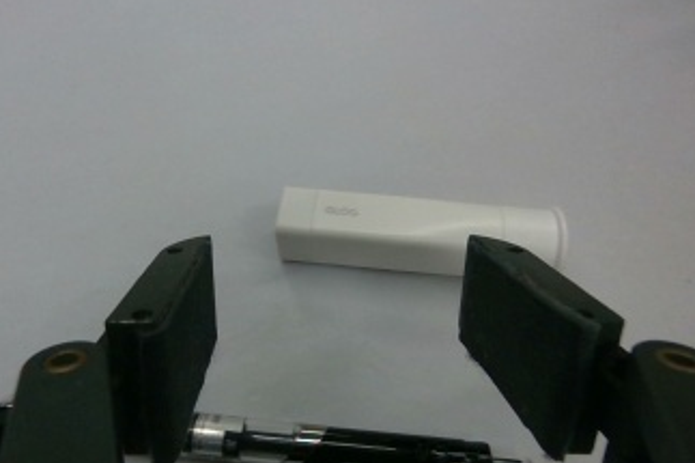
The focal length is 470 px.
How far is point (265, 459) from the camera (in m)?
0.126
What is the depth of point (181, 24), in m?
0.248
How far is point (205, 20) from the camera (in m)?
0.250
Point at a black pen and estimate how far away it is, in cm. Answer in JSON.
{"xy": [366, 461], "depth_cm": 12.2}
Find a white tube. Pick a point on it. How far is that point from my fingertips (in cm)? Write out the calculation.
Where the fingertips would meet: at (341, 268), depth ≈ 11.4 cm
White tube: at (343, 229), depth ≈ 15.0 cm
Forward = object depth − fingertip depth = 15.0 − 11.4 = 3.6 cm
Right of the fingertips ≈ 0.4 cm
Down from the fingertips ≈ -1.0 cm
Straight-line distance = √(forward² + right² + down²) = √(3.6² + 0.4² + (-1.0)²) = 3.8 cm
